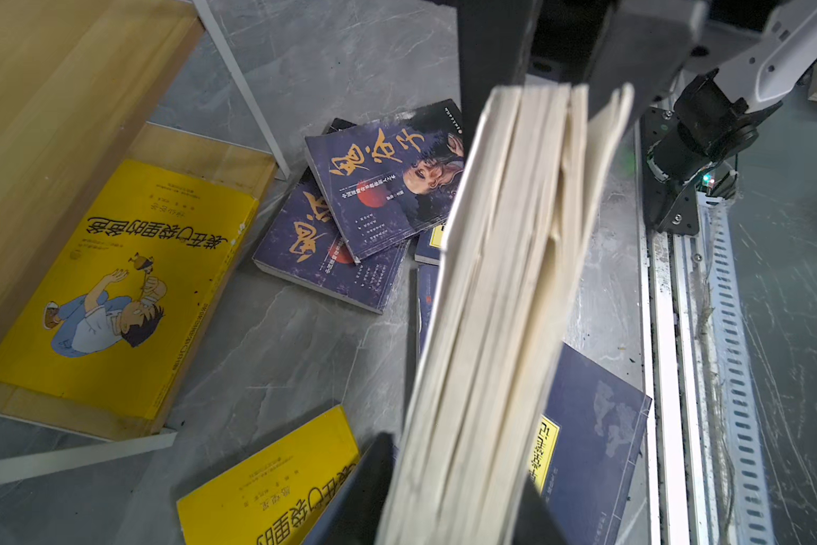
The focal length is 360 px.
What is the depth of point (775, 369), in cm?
42.4
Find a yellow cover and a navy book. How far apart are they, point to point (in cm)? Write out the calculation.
Yellow cover: pixel (144, 258), depth ≈ 34.1 cm
Navy book: pixel (388, 167), depth ≈ 43.3 cm
Difference in the image plane ≈ 24.0 cm
Depth difference = 43.3 - 34.1 = 9.2 cm
Distance = √(difference in the image plane² + depth difference²) = √(24.0² + 9.2²) = 25.7 cm
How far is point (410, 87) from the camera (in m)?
0.528
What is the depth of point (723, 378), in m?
0.413
